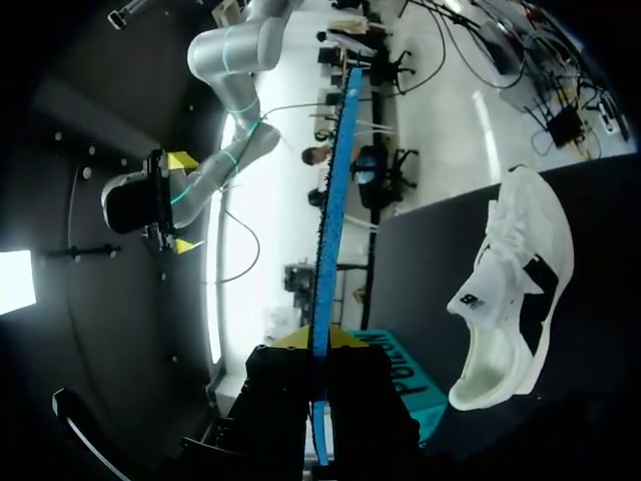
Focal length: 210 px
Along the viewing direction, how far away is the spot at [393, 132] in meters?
Estimated at 2.6 m.
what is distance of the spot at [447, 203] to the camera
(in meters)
0.4 m, roughly.
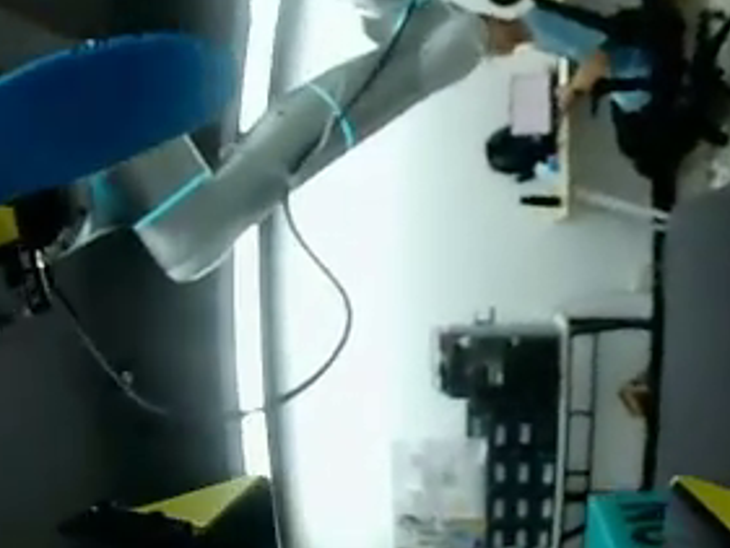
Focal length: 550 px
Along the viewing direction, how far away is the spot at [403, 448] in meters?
Estimated at 3.3 m.
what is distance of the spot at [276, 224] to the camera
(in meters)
3.5 m, roughly.
